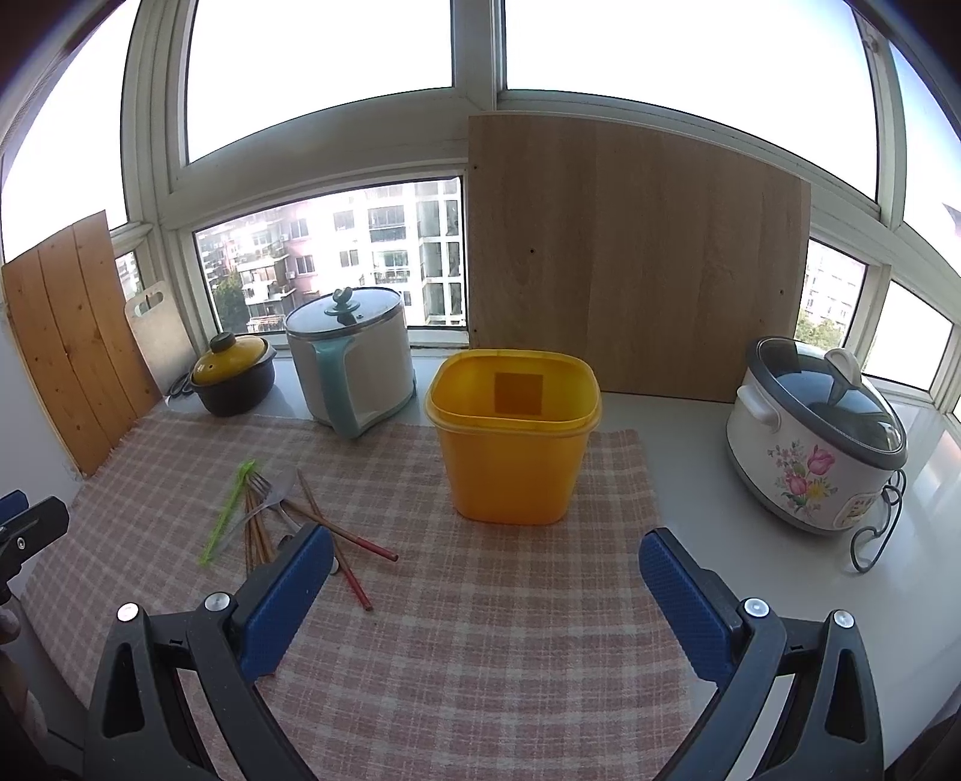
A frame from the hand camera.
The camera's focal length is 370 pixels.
Looking at this image, is the yellow plastic container at (518, 397) narrow enough for a gripper whose fingers open to 6 cm? Yes or no?
=> No.
would the yellow plastic container at (518, 397) travel farther from the camera or closer to it on its way to the checked pink cloth at (509, 652)?
=> Closer.
Image-space vertical direction of the yellow plastic container at (518, 397) relative to the wooden board at (642, 253): up or down?
=> Down.
